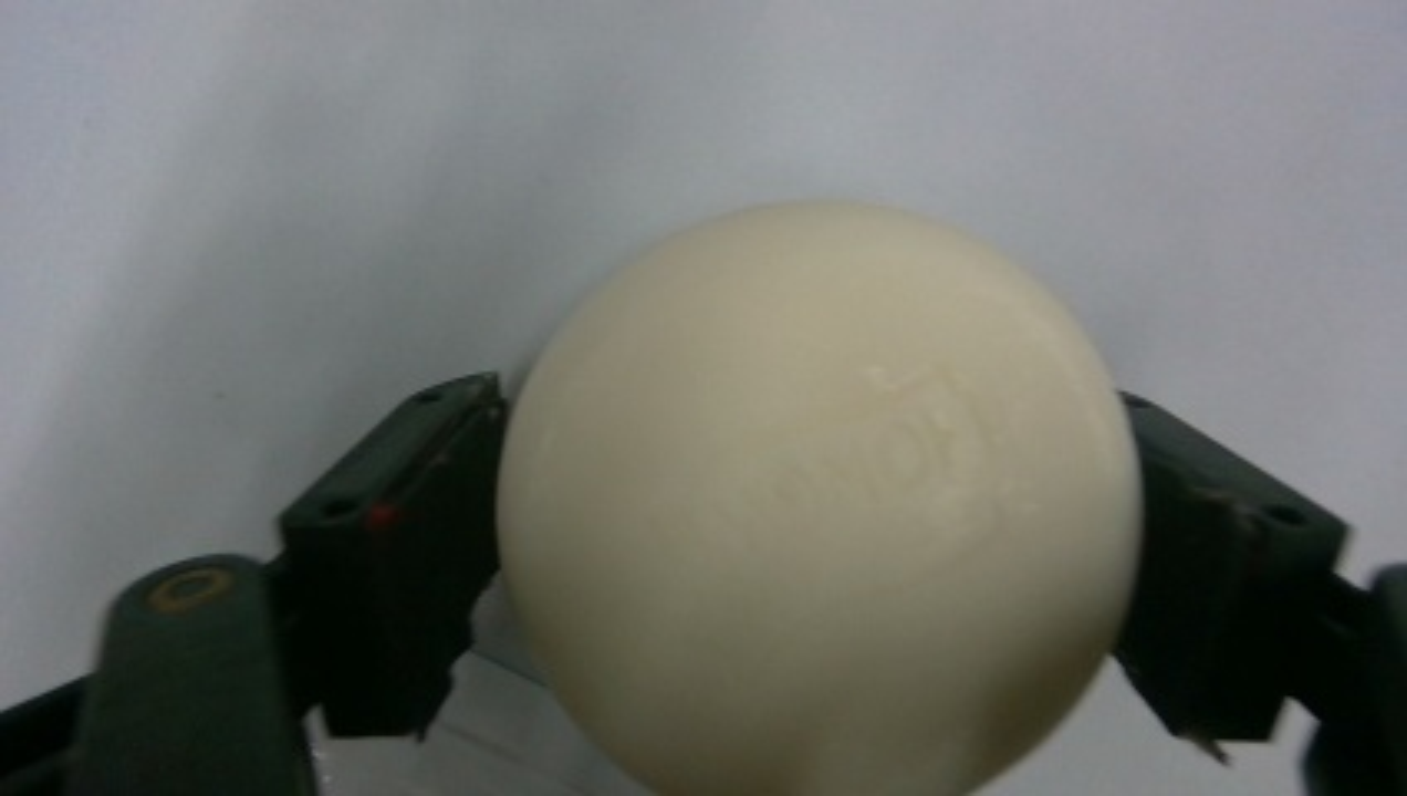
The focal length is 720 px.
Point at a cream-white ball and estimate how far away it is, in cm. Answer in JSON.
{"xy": [817, 492], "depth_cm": 6.6}
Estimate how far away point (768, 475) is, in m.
0.066
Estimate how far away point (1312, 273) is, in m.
0.106
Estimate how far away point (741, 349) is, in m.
0.067
